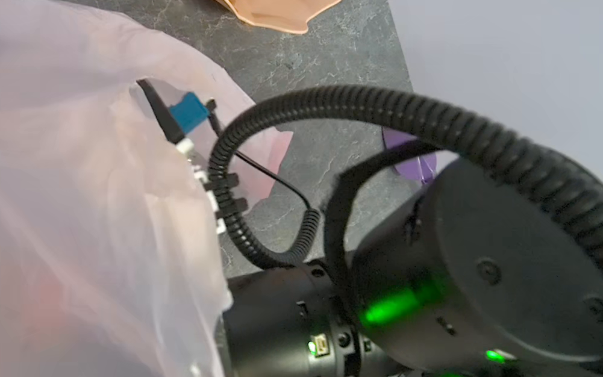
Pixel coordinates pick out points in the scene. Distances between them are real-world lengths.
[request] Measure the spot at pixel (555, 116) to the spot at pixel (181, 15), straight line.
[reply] About 50.8 centimetres.
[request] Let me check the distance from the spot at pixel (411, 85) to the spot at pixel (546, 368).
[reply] About 59.6 centimetres, straight-line.
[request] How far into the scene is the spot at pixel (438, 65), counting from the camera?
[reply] Approximately 68.2 centimetres.
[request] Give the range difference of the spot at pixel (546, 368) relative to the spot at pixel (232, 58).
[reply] Looks like -29.1 centimetres.
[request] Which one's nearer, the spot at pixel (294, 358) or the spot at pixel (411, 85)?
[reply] The spot at pixel (294, 358), it seems.
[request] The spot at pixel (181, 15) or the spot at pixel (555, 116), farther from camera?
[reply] Looks like the spot at pixel (555, 116).
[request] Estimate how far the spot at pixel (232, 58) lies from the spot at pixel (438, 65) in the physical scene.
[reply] It comes to 38.0 centimetres.
